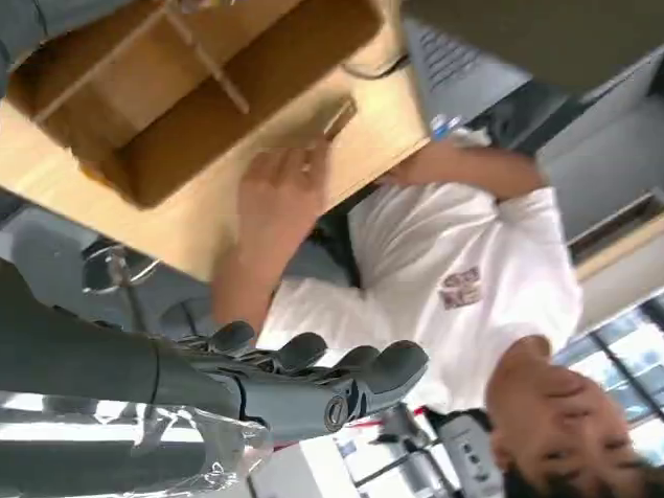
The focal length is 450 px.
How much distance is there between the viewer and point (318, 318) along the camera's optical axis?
0.693m

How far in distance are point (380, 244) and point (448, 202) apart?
5.27 inches

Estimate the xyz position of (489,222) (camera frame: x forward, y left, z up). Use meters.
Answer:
(0.785, -0.263, 0.045)

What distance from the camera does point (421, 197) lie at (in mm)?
793

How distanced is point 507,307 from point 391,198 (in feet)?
0.853

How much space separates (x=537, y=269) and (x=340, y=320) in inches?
13.10

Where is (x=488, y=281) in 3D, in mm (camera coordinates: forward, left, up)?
(746, -248, -53)

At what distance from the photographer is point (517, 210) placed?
79.0 centimetres

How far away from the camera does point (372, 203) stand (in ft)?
2.729

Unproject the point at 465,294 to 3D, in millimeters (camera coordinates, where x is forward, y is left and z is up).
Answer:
(741, -211, -73)

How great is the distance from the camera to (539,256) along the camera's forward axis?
30.15 inches

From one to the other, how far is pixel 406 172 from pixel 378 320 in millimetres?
249

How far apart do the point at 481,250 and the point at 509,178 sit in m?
0.133

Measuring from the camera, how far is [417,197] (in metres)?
0.795

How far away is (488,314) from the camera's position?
0.738 metres

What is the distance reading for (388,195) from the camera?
2.674ft

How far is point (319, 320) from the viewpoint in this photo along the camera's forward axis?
693mm

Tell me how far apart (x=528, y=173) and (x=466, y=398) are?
1.264 ft
